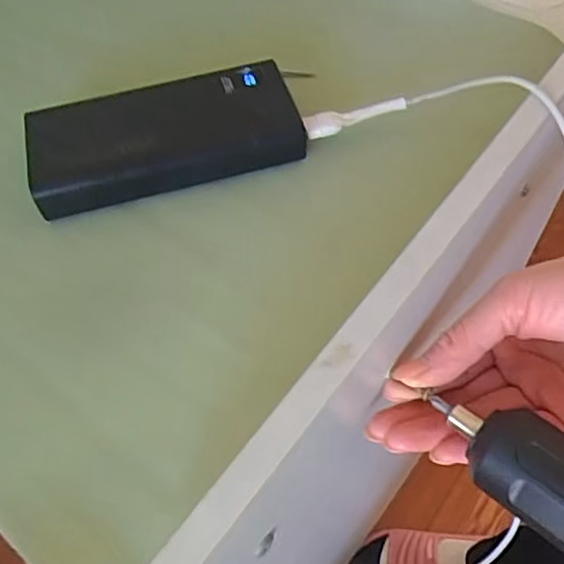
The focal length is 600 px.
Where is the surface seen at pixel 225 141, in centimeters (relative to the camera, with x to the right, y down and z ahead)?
(-2.9, -7.3, 30.9)

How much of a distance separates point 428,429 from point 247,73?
0.690 ft

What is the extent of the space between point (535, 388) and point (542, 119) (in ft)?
0.394

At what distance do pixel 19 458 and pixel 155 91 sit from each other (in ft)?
0.668

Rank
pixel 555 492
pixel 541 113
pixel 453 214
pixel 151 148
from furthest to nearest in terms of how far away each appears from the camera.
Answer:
pixel 151 148
pixel 541 113
pixel 453 214
pixel 555 492

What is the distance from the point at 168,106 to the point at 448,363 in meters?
0.199

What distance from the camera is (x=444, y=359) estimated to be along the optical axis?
0.248 m

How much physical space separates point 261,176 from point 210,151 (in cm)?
3.1

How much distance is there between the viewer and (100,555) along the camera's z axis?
0.216 meters

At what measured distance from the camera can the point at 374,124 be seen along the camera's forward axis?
1.075 feet

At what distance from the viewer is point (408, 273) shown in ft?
0.716

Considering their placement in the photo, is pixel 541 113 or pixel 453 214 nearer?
pixel 453 214

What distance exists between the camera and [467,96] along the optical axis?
315mm

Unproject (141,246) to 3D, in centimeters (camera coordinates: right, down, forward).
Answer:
(-7.1, -1.8, 30.2)

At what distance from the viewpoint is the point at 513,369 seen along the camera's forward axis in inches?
10.70

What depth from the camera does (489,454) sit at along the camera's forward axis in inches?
8.64

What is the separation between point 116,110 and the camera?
0.320m

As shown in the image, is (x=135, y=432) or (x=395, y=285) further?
(x=135, y=432)

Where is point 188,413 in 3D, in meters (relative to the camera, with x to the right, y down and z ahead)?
(-0.040, 0.056, 0.255)

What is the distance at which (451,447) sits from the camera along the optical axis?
0.804 ft

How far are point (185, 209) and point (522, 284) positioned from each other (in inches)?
6.65

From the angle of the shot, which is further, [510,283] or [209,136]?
[209,136]

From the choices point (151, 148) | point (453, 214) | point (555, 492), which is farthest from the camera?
point (151, 148)
